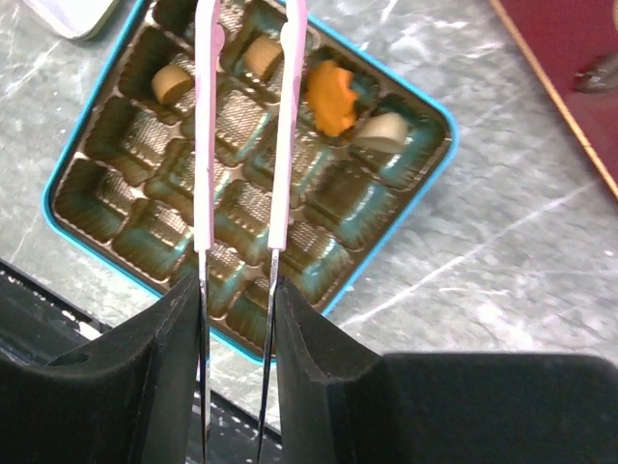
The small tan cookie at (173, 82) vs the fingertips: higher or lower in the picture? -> higher
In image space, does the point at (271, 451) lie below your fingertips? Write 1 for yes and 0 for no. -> 1
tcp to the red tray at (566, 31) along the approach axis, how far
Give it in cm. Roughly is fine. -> 17
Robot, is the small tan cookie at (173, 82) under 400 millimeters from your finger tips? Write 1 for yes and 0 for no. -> 1
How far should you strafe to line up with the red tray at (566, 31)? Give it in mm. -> 189 to the right
